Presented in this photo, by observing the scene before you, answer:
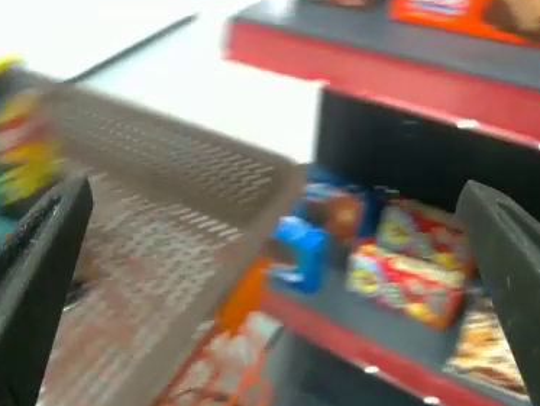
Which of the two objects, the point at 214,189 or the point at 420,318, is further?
the point at 420,318

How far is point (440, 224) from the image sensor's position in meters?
0.74

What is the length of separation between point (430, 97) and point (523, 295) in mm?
367

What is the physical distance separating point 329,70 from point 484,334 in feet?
1.25

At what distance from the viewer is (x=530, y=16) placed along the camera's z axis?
0.45 meters

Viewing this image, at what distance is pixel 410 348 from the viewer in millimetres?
691

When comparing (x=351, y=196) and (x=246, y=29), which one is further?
(x=351, y=196)

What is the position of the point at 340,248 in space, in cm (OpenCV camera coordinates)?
(11.9, 7.7, 80.8)

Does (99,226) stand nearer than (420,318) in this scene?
Yes

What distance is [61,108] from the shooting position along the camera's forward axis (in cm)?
47.7

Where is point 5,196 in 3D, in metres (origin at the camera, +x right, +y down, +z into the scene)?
(-0.160, -0.004, 0.280)

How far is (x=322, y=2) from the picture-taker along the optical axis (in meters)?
0.54

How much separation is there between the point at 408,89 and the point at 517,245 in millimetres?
366

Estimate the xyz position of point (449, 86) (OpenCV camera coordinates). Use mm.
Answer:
(156, -101, 431)

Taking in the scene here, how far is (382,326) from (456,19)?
0.43 metres

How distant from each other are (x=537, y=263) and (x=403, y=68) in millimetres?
376

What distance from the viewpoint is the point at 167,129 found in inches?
16.83

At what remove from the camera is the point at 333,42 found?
0.47m

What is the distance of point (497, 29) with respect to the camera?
1.539 feet

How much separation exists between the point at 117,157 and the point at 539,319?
1.417 feet

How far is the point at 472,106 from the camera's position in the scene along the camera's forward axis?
1.398ft
